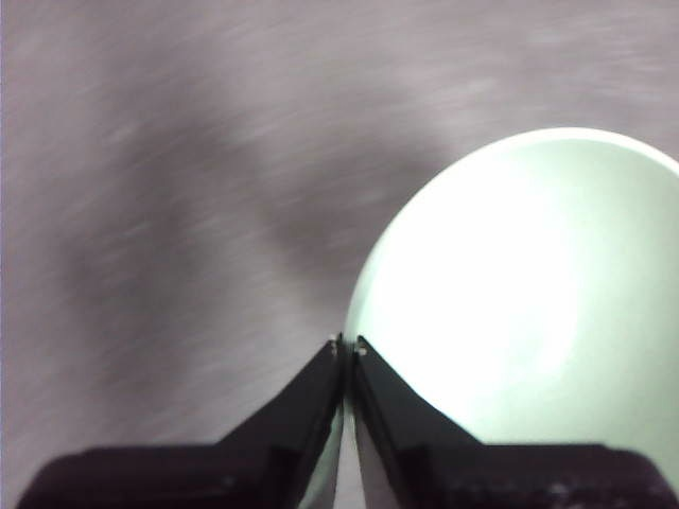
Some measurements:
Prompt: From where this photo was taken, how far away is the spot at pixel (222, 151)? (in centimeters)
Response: I'd say 32.2 centimeters.

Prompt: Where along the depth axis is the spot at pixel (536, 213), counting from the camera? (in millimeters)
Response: It's roughly 163 millimeters from the lens.

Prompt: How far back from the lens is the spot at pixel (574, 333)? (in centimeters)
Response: Roughly 17.5 centimeters from the viewpoint.

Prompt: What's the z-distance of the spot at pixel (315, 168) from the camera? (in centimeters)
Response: Roughly 33.3 centimeters from the viewpoint.

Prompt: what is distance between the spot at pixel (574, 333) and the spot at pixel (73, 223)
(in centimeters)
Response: Approximately 27.7 centimeters.

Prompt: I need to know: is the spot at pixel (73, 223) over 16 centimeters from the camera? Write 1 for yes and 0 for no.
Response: 1

